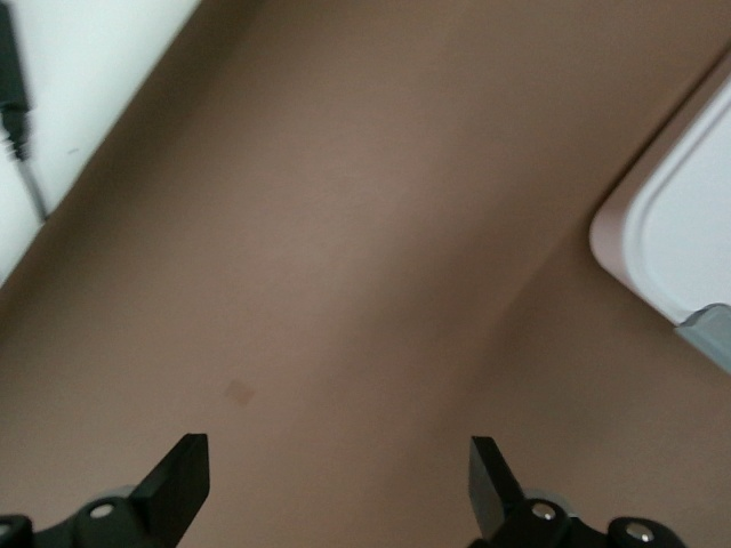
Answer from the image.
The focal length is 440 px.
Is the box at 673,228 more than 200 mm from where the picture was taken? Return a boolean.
true
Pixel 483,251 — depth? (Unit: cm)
Seen from the camera, pixel 483,251 lies at a depth of 46 cm.
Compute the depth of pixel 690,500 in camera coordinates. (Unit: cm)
The distance between the lens and pixel 690,500 is 50 cm.
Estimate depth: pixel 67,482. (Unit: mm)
Measured from the camera, pixel 67,482 is 503 mm away.
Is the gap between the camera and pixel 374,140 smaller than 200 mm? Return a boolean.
false
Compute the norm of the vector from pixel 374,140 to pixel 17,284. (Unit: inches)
The 3D distance between pixel 374,140 and pixel 17,284 comes to 16 in.
